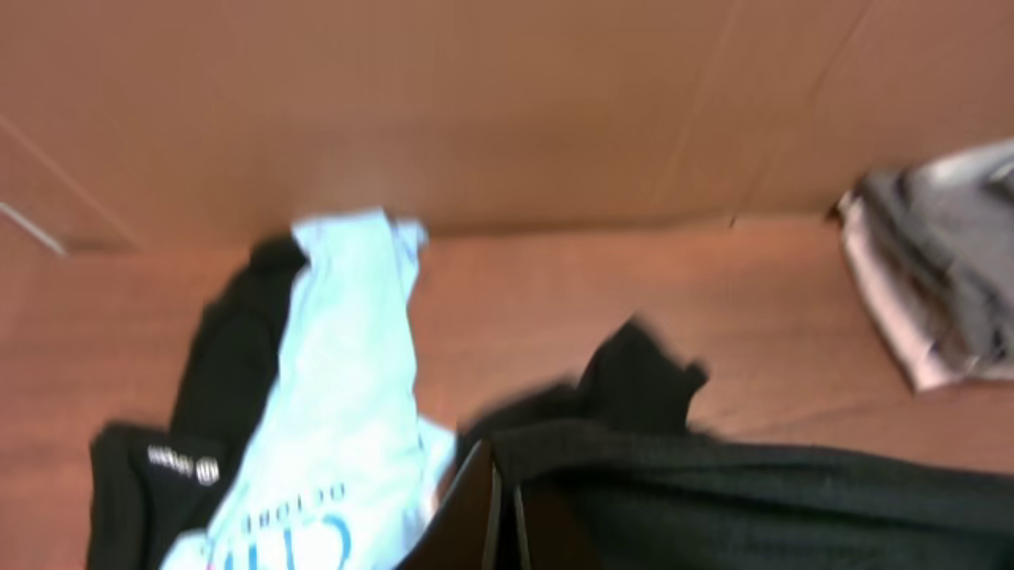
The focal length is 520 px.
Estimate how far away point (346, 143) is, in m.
0.539
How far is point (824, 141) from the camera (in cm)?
61.2
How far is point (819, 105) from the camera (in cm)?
56.0
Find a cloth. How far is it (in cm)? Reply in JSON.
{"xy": [325, 507], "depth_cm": 49.5}
